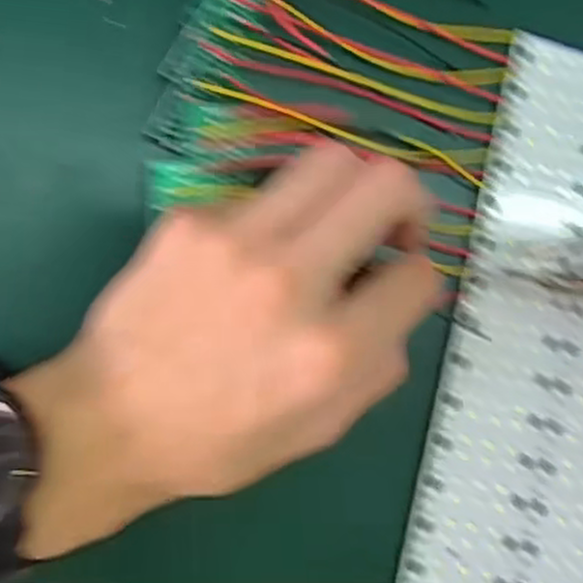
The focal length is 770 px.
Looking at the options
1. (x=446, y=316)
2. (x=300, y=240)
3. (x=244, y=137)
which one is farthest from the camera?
(x=446, y=316)

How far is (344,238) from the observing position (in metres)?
0.24

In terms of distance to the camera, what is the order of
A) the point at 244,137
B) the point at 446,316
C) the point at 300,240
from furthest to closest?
the point at 446,316 → the point at 244,137 → the point at 300,240

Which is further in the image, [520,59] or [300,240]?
[520,59]

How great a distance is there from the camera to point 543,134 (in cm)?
32.2

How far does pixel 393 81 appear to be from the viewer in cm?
30.5

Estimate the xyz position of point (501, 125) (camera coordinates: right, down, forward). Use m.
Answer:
(0.084, -0.069, 0.317)

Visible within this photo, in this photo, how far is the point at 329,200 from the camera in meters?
0.23

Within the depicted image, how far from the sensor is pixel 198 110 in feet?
0.89

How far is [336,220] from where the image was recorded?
23.5 cm

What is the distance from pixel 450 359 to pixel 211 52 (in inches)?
5.96

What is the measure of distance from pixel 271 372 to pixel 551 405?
15.1cm

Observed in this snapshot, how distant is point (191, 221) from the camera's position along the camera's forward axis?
24.1cm

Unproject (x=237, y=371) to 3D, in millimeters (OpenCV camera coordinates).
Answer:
(-17, 22, 231)

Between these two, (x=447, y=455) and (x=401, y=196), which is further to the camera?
(x=447, y=455)

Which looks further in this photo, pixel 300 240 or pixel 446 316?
pixel 446 316

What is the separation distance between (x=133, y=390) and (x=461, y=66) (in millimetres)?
184

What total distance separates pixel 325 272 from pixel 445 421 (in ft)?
0.37

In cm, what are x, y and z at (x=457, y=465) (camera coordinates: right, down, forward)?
(6.2, 6.5, 32.4)

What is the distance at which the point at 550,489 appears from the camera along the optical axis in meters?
0.34

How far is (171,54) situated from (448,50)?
0.378ft

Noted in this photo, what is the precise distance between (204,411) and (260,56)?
0.13 metres

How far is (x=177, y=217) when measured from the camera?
244 millimetres
